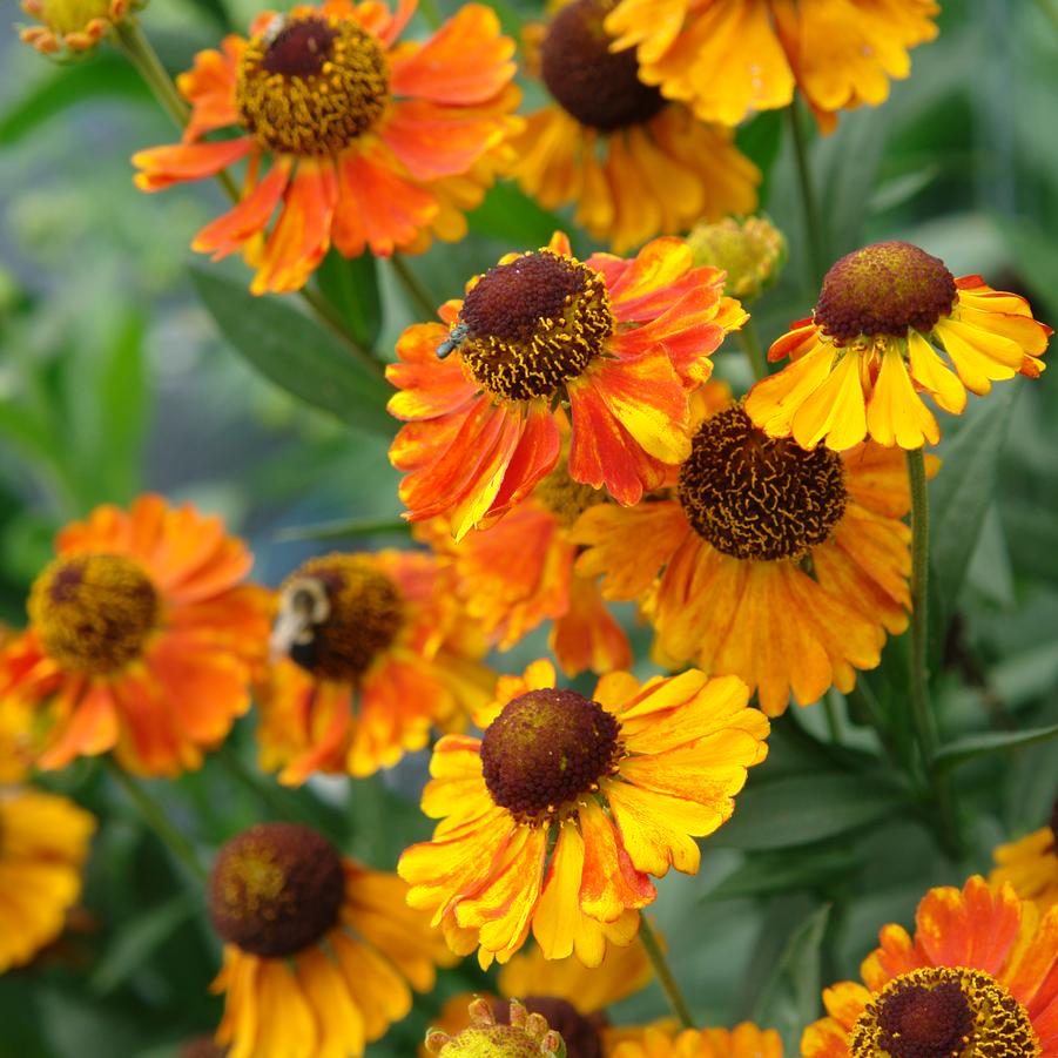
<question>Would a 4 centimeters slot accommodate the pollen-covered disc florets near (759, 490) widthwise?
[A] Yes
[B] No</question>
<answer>A</answer>
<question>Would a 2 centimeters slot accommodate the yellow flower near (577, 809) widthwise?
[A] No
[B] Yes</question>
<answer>A</answer>
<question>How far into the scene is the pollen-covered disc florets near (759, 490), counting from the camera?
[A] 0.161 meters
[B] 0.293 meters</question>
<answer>B</answer>
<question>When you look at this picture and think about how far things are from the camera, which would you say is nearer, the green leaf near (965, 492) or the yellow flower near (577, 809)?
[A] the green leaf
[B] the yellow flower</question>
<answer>B</answer>
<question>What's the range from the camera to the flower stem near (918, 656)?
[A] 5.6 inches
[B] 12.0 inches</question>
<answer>B</answer>
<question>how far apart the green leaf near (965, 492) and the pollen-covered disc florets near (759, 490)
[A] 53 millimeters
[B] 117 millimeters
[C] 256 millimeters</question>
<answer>A</answer>
